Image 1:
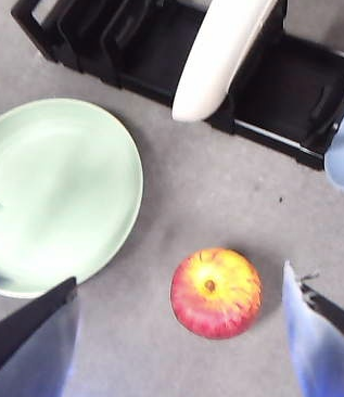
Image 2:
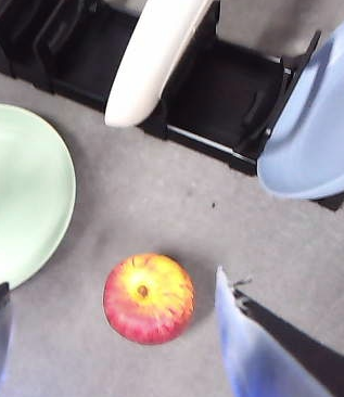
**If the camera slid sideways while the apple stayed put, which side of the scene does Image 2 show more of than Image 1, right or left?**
right

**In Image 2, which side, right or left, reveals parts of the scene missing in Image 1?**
right

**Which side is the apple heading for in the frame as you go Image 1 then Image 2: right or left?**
left

